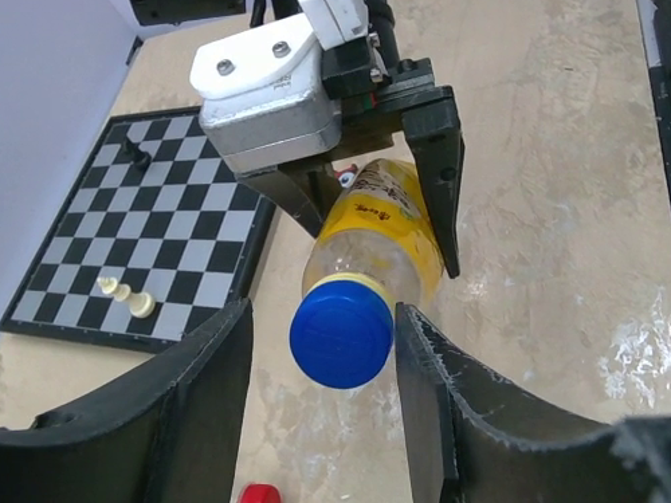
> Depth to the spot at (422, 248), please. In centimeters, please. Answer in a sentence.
Seen from the camera, the spot at (422, 248) lies at a depth of 21.4 centimeters.
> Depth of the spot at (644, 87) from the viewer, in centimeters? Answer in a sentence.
Seen from the camera, the spot at (644, 87) lies at a depth of 45.7 centimeters.
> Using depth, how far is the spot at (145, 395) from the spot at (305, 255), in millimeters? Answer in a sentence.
In the real scene, the spot at (145, 395) and the spot at (305, 255) are separated by 427 millimeters, point to point.
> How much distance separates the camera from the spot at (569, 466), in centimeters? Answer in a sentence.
The distance from the camera to the spot at (569, 466) is 3.7 centimeters.
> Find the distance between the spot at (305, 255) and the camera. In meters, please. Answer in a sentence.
The spot at (305, 255) is at a depth of 0.512 meters.
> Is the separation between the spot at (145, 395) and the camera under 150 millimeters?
yes
